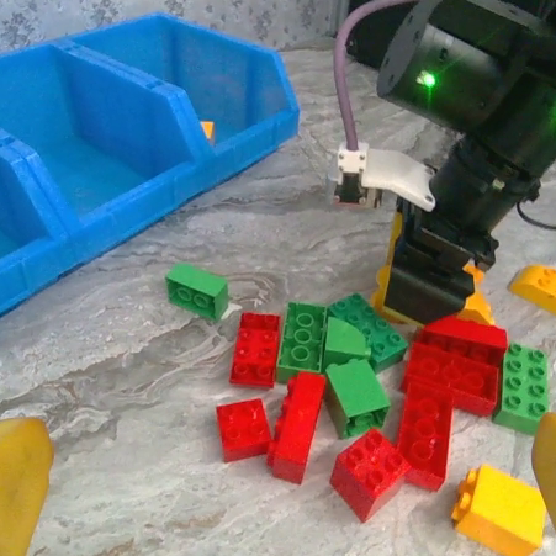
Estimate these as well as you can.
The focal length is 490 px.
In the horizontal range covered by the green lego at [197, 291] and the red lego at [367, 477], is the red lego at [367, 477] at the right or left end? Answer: right
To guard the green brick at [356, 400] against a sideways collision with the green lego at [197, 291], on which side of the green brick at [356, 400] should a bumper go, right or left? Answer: left
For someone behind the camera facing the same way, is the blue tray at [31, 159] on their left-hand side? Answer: yes
